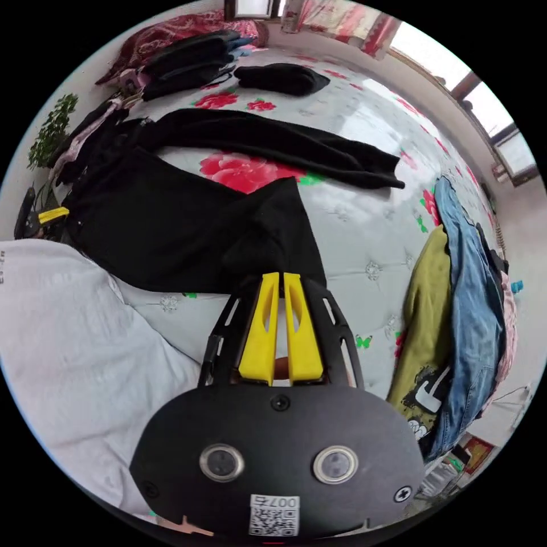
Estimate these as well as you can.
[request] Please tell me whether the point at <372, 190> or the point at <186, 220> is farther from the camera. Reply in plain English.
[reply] I'd go with the point at <372, 190>.
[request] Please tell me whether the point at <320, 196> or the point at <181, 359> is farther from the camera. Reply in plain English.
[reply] I'd go with the point at <320, 196>.
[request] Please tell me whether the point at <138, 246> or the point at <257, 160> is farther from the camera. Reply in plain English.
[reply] I'd go with the point at <257, 160>.
